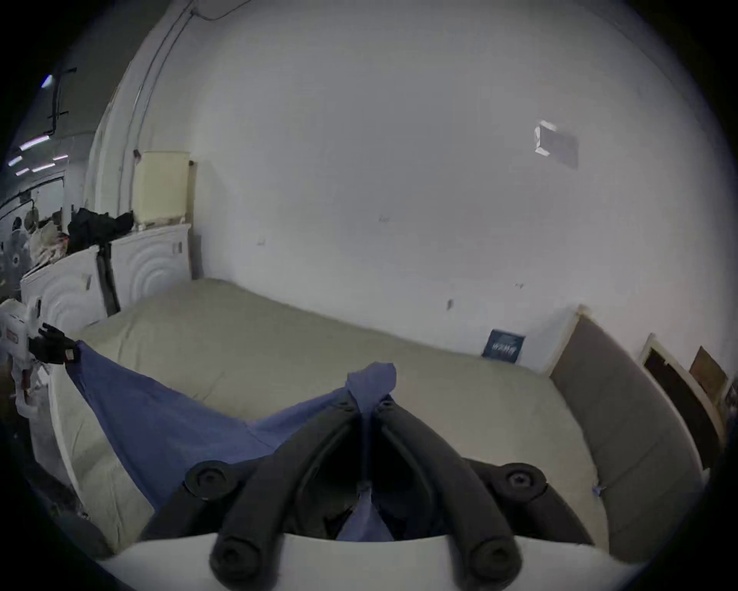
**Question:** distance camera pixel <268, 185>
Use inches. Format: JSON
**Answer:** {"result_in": 36.4}

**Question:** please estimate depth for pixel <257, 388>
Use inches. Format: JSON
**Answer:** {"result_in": 20.7}

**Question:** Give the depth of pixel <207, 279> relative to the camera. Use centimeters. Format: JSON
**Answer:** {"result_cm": 113.6}

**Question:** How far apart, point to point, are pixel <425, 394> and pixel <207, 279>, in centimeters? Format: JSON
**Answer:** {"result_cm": 136.4}

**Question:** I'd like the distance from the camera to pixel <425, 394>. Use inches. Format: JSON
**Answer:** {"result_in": 24.4}

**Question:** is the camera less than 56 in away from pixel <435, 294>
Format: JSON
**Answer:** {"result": true}

